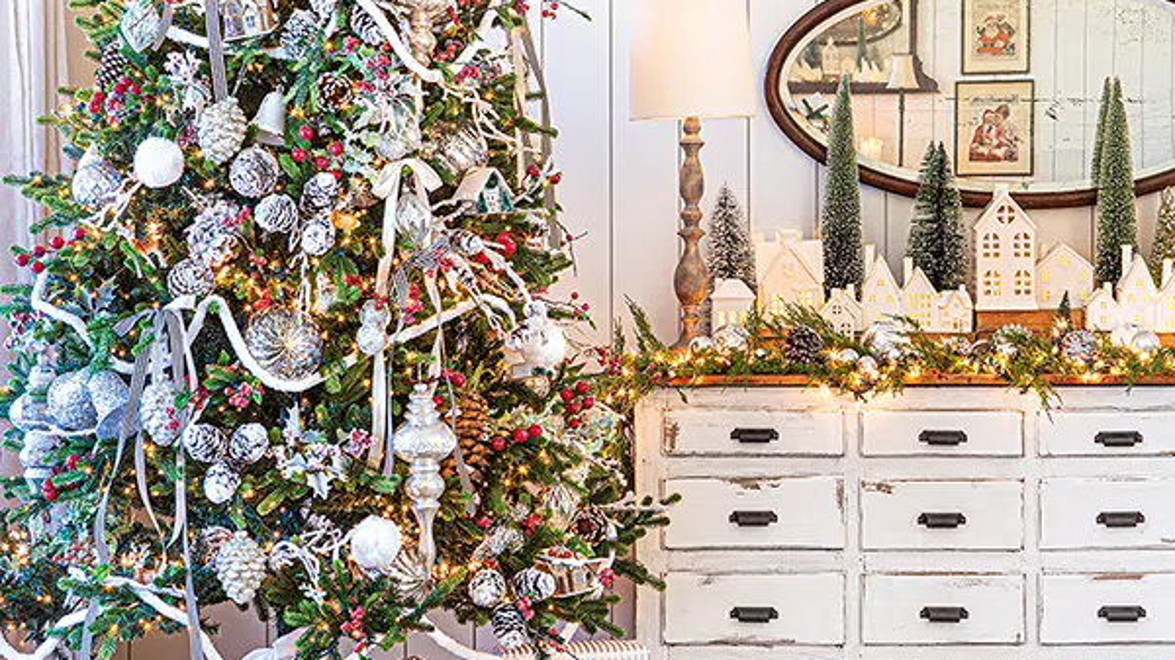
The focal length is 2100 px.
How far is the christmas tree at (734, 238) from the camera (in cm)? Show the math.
Edge pixels: (727, 184), (744, 284)
Actual span ≈ 20.9 cm
Span in the image = √((744 - 727)² + (284 - 184)²) = 101 px
Depth = focal length × actual span / span in the image = 2100 × 20.9 / 101 = 434.6 cm
